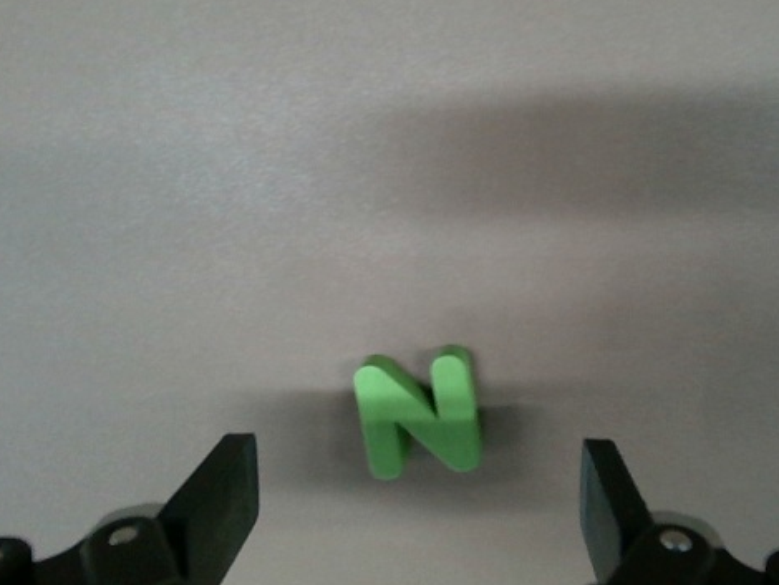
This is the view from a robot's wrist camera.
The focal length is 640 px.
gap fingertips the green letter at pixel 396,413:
1.7cm
